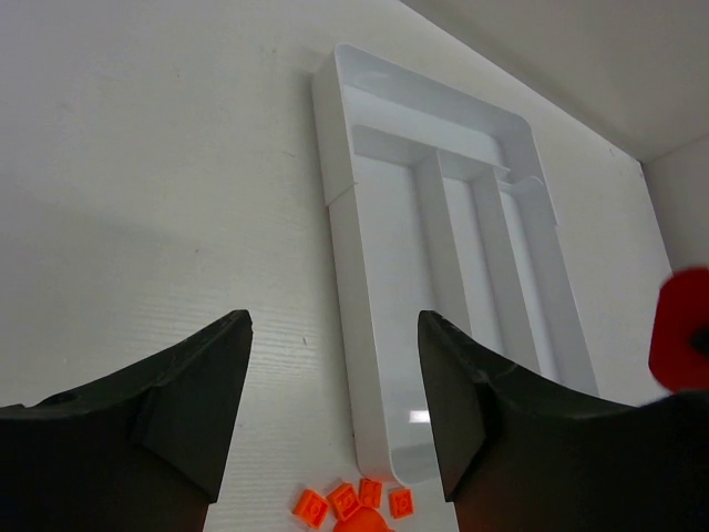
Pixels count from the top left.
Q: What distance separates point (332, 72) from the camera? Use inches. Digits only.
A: 13.5
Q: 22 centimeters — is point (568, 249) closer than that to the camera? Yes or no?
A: no
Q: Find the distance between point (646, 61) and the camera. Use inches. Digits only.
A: 23.8
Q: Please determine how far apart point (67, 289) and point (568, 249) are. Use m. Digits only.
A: 0.527
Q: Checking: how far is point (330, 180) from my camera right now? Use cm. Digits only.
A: 33.9
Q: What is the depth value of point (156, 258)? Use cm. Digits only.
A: 26.1
